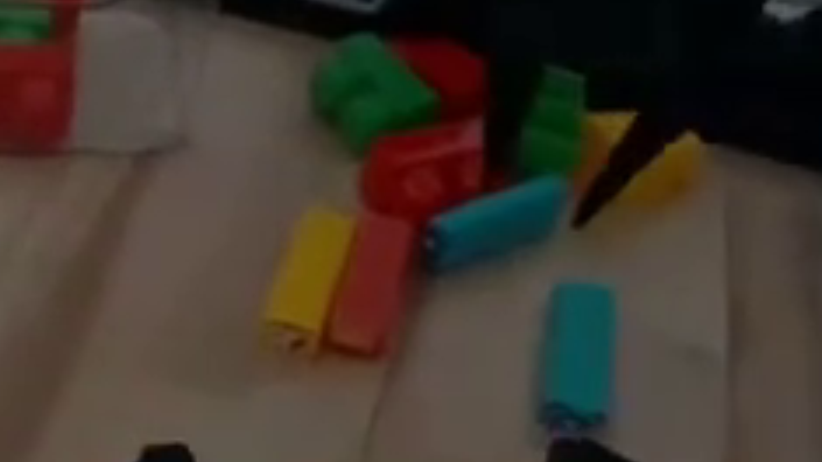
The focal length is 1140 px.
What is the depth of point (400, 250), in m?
0.488
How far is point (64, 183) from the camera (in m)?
0.511
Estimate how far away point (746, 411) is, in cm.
46.5
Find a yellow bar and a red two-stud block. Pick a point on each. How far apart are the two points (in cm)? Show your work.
Yellow bar: pixel (299, 299), depth ~ 45.8 cm
Red two-stud block: pixel (5, 85), depth ~ 51.0 cm
Difference across the image ~ 16.3 cm
Depth difference = 51.0 - 45.8 = 5.2 cm
Distance = sqrt(difference across the image**2 + depth difference**2) = sqrt(16.3**2 + 5.2**2) = 17.1 cm
